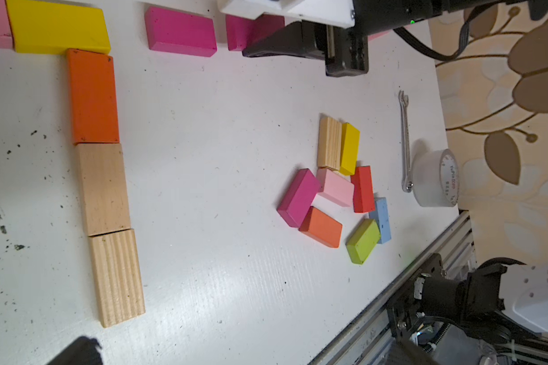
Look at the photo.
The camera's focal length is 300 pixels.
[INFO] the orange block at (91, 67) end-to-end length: 6.0 centimeters
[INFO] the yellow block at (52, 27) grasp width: 3.2 centimeters
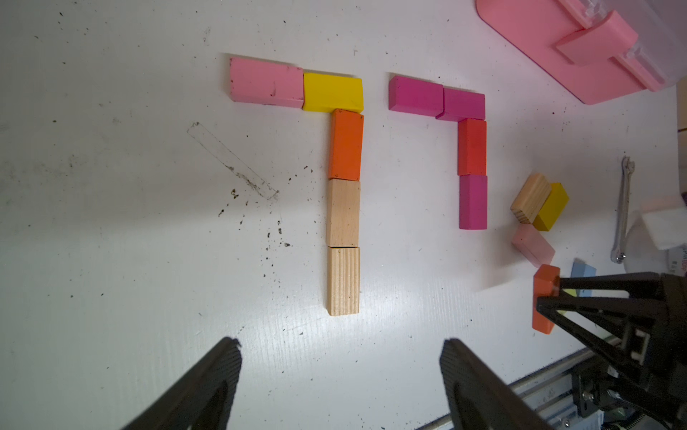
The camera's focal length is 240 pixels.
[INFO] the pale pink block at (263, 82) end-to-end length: 5.9 centimeters
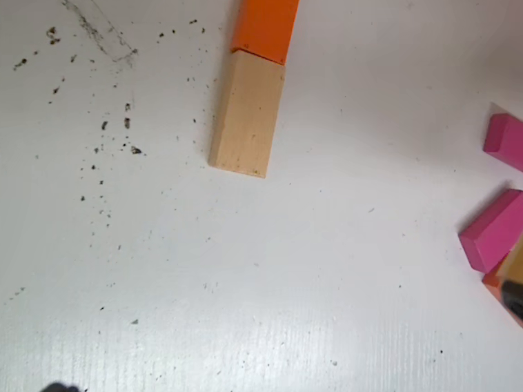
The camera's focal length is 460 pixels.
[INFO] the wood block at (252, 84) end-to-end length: 5.8 centimeters
